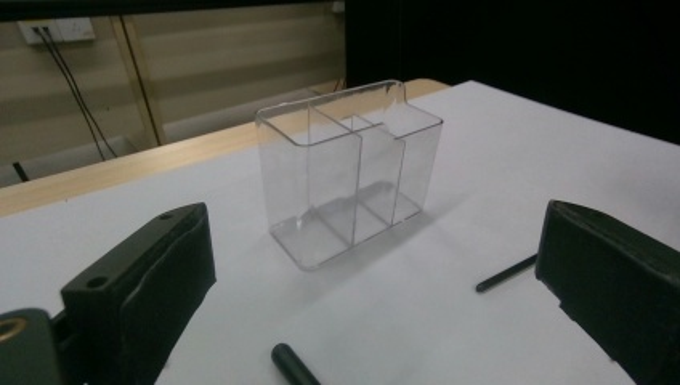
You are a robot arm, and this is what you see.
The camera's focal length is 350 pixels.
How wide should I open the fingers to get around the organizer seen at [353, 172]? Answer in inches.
5.3 in
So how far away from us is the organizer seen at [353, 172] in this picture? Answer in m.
0.223 m
